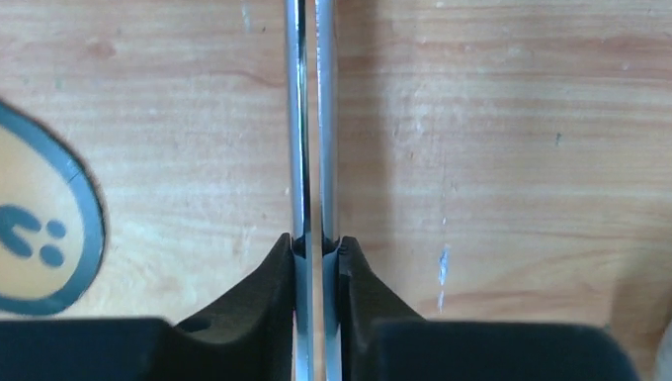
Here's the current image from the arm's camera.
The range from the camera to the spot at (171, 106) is 14.8 cm.
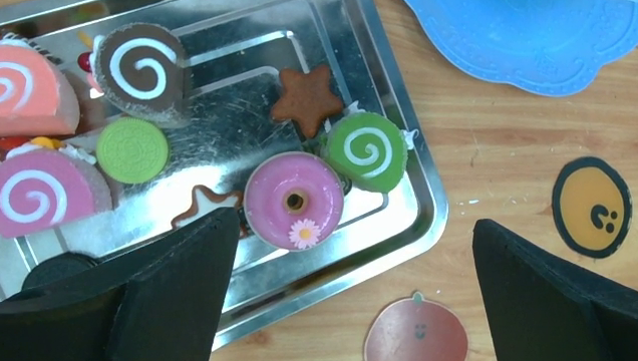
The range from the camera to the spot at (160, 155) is 30.3 cm.
